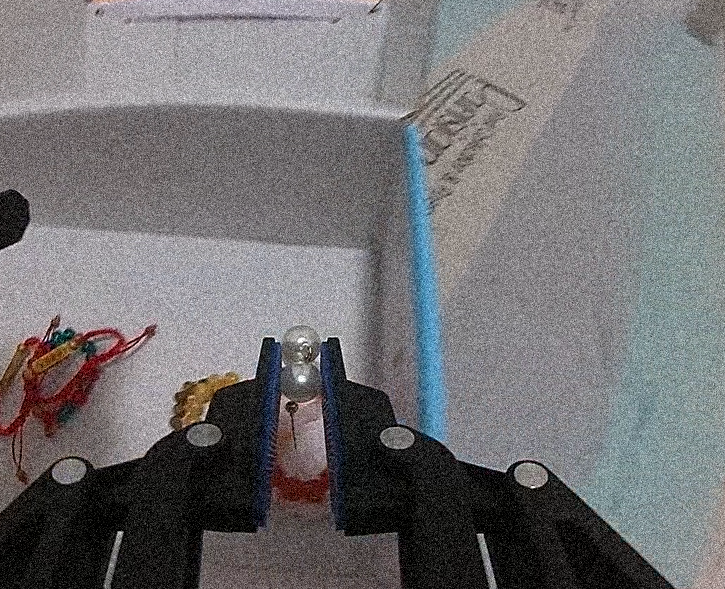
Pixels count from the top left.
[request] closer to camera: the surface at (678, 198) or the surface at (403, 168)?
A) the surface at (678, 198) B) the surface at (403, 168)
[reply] B) the surface at (403, 168)
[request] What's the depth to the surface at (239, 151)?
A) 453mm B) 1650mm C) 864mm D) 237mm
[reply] D) 237mm
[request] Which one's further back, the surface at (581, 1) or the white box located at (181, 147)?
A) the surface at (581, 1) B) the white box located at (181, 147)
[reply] A) the surface at (581, 1)
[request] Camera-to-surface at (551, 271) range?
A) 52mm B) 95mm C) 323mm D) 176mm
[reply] C) 323mm
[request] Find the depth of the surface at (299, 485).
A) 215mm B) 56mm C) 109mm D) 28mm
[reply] A) 215mm
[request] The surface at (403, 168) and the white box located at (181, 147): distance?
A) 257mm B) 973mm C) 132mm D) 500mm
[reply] C) 132mm
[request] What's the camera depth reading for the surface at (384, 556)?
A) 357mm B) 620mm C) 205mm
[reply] C) 205mm
